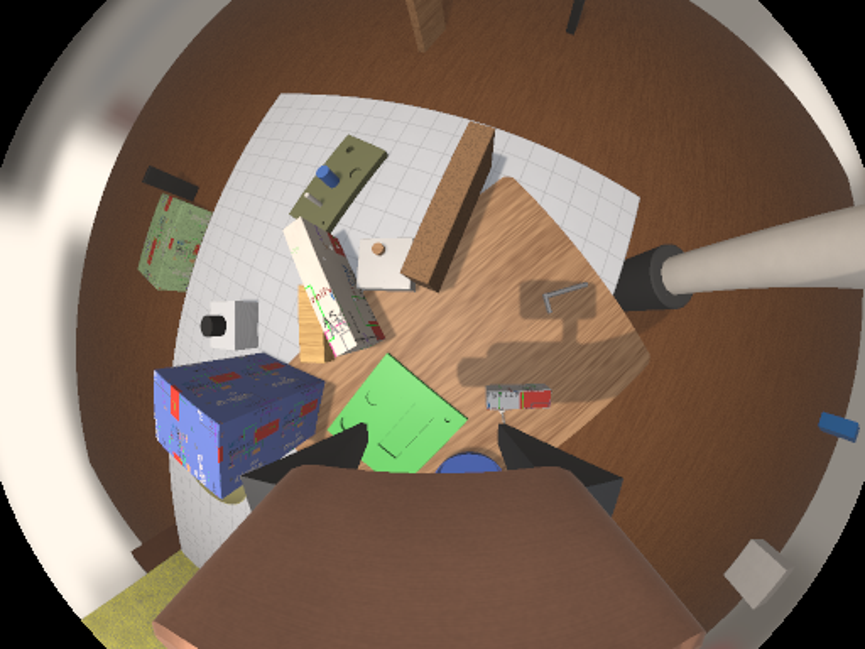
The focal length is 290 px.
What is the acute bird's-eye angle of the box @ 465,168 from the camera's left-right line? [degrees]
67
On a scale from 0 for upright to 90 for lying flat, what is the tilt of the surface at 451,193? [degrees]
90
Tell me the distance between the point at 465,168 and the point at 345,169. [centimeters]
19
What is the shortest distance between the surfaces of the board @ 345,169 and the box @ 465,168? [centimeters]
11
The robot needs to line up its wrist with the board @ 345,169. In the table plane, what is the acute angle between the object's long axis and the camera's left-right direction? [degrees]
55
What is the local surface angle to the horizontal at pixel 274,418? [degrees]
90
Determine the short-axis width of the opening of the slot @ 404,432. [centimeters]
3
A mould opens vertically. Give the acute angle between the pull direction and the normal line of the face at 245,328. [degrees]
90
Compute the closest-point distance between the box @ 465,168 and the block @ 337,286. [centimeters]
7
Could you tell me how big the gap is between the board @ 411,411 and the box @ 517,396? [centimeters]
3
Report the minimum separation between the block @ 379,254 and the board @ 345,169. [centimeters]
6
